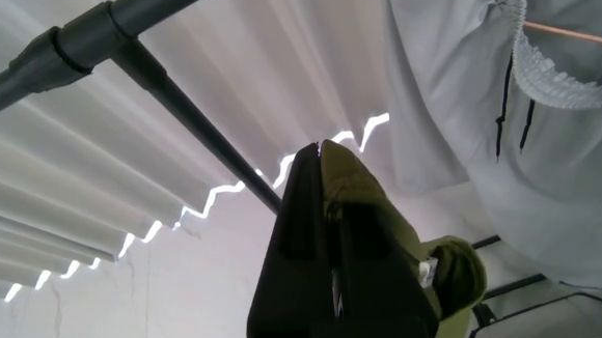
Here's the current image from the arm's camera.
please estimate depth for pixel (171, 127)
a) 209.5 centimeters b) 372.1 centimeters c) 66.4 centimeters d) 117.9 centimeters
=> d
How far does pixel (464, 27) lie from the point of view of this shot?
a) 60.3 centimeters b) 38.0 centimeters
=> b
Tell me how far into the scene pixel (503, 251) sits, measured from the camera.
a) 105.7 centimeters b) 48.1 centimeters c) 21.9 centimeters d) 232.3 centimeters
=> a
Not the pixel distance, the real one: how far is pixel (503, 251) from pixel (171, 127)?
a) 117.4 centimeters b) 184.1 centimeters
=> a
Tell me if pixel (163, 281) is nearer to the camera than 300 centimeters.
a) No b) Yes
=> b
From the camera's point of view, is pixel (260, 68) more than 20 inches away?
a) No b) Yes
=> b
